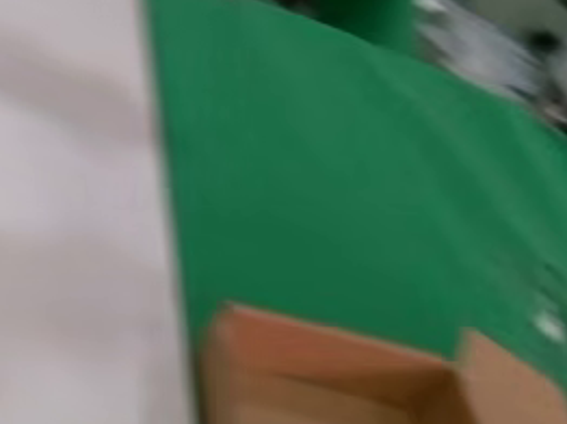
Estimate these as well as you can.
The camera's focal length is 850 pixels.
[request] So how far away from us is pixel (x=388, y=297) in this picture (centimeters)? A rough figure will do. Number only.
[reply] 72
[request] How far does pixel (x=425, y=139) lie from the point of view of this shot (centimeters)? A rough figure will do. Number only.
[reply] 97
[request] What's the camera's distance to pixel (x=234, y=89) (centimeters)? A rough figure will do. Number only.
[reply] 84
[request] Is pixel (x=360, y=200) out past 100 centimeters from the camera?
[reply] No.
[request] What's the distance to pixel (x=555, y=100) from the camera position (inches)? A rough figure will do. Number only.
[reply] 137
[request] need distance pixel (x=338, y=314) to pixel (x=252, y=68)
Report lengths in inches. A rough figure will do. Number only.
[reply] 13
